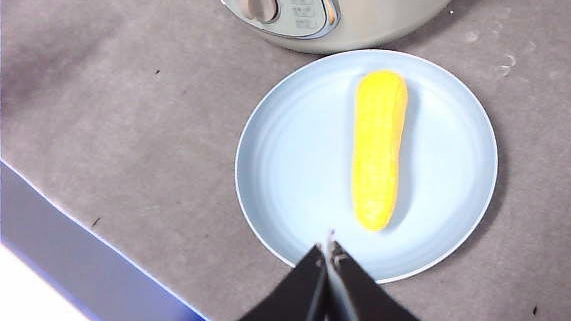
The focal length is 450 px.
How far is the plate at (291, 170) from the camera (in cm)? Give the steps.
Actual span ≈ 19.9 cm
Edge pixels: (240, 139), (495, 187)
Apparent span = √((495 − 240)² + (187 − 139)²) = 259 px
Distance = focal length × actual span / apparent span = 450 × 19.9 / 259 = 34.6 cm
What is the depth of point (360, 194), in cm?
31.9
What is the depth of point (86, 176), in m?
0.405
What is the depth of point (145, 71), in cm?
45.0
